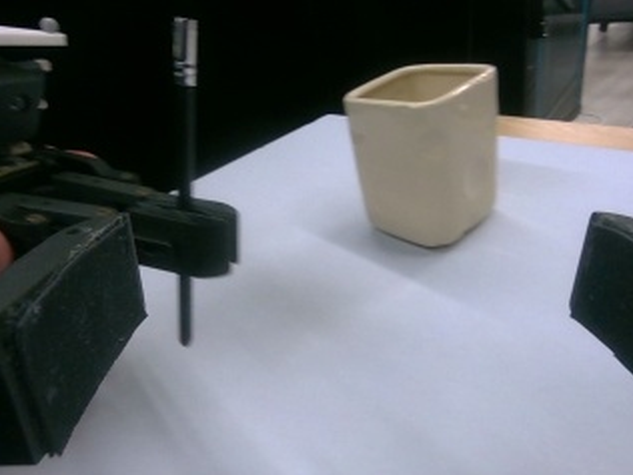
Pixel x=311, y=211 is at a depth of 40.0 centimetres.
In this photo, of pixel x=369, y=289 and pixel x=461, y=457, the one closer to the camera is pixel x=461, y=457.
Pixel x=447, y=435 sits 19.6 centimetres from the camera.
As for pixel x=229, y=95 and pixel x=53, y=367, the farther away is pixel x=229, y=95.
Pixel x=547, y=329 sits 23.2 centimetres from the camera.
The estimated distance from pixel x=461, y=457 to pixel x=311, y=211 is 25.4 centimetres.
